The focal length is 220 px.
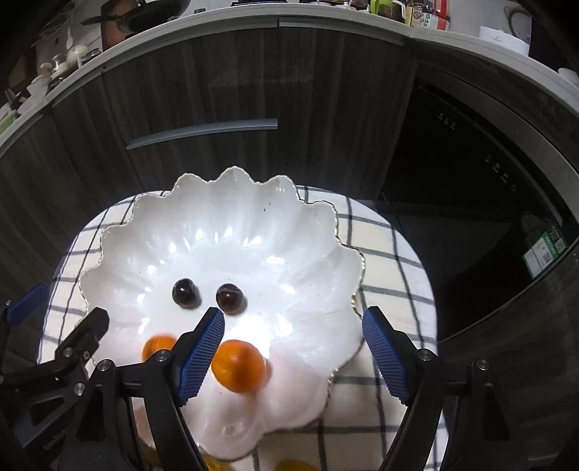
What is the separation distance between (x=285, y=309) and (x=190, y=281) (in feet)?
0.331

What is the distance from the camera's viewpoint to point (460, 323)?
382 millimetres

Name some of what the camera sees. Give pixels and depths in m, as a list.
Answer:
- white scalloped bowl [119,249]: 0.206 m
- checked cloth [391,261]: 0.263 m

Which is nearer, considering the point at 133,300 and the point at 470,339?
the point at 133,300

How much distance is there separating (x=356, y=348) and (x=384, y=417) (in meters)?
0.108

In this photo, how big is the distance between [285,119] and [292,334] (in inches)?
25.23

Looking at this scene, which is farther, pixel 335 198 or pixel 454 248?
pixel 454 248

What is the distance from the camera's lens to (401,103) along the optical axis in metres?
0.538

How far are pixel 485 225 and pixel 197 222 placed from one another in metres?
0.493

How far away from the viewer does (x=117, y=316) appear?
0.181 m

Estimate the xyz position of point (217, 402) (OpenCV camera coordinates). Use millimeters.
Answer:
(-68, 137, 159)

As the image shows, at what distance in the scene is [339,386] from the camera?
18.1 cm

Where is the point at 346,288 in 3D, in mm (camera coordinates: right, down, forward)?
(44, 32, 180)

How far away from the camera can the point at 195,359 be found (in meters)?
0.076

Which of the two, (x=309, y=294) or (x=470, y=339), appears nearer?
(x=309, y=294)

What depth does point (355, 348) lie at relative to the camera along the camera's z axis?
138 millimetres

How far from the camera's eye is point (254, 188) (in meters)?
0.251

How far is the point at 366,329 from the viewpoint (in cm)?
10.8
